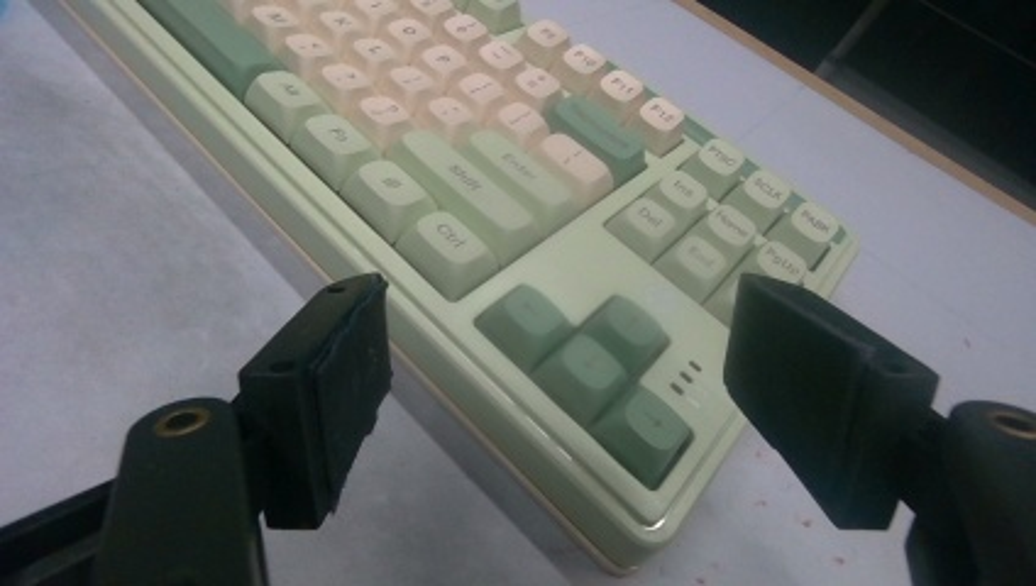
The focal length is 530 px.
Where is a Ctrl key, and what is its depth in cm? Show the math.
Pixel: (441, 247)
Edges: (417, 223), (477, 284)
Apparent span = √((477 - 417)² + (284 - 223)²) = 86 px
Actual span ≈ 2.2 cm
Distance from the camera = focal length · actual span / apparent span = 530 · 2.2 / 86 = 13.6 cm
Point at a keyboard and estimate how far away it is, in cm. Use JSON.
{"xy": [472, 164], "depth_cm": 16.1}
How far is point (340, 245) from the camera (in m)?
0.137
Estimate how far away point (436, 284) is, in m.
0.134
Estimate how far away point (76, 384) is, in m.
0.116
